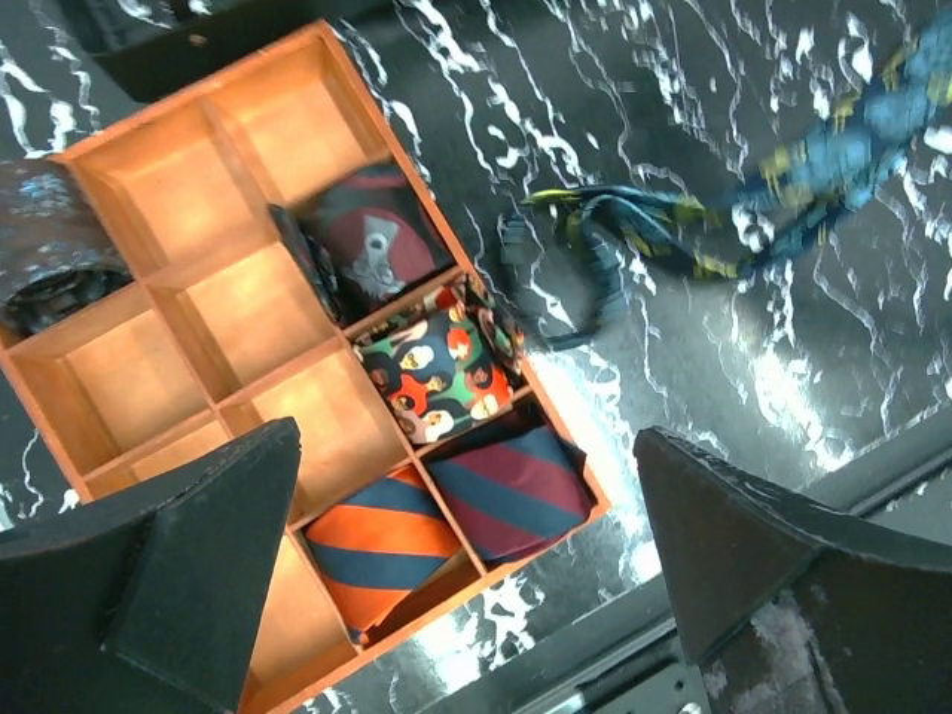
the wooden compartment box located at (219, 342) left or right of hand:
left
